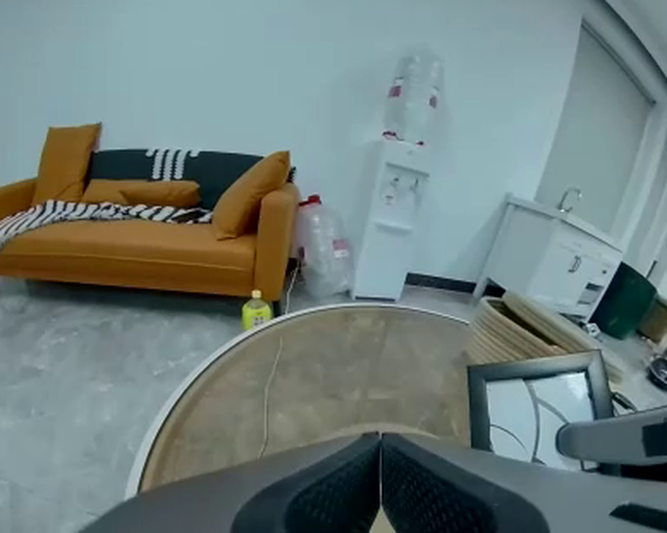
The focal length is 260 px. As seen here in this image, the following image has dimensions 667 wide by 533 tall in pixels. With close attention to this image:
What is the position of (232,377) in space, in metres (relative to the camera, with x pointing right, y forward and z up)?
(-0.125, 0.290, -0.129)

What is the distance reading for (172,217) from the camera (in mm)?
1047

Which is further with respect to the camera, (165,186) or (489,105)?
(489,105)

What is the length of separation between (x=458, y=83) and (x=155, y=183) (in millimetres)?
1754

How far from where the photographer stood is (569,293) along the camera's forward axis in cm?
142.3

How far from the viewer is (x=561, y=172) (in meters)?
1.639

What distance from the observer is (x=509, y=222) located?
5.296 feet

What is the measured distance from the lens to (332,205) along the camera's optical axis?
1.588 meters

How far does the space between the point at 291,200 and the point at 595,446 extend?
3.270 ft

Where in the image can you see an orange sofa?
(136,229)

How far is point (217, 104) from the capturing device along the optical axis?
1324mm

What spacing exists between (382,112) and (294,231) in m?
0.844

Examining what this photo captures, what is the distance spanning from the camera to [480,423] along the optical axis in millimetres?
156

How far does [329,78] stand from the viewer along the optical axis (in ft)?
4.345

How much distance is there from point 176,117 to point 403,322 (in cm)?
163.7

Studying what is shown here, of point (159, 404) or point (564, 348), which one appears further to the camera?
point (159, 404)

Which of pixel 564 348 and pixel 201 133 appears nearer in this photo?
pixel 564 348

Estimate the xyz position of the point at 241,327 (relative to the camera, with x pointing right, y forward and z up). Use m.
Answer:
(-0.397, 1.079, -0.251)
